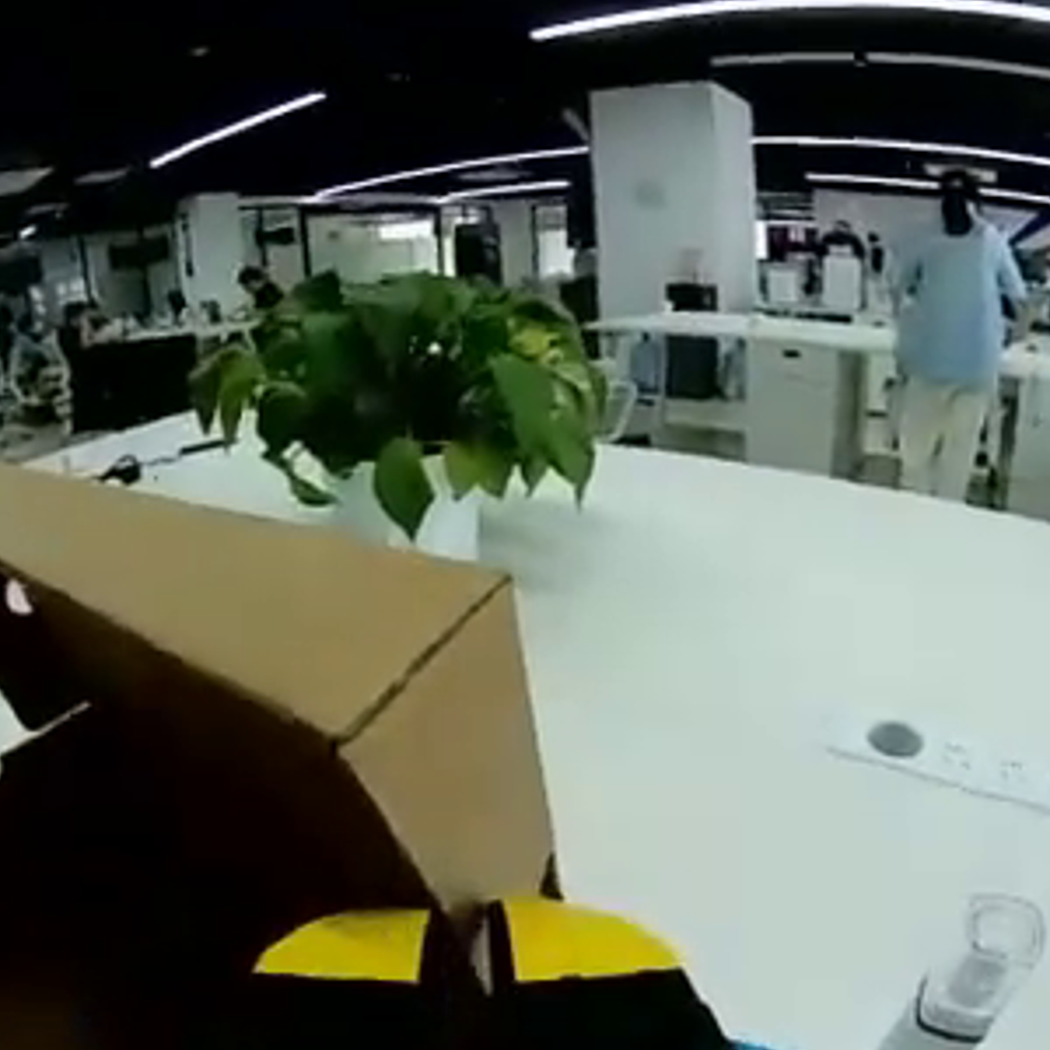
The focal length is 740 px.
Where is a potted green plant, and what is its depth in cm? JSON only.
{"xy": [404, 397], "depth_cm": 58.0}
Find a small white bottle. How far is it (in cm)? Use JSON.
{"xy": [964, 992], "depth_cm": 15.9}
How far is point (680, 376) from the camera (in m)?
4.66
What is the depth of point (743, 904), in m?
0.32
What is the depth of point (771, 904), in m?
0.32
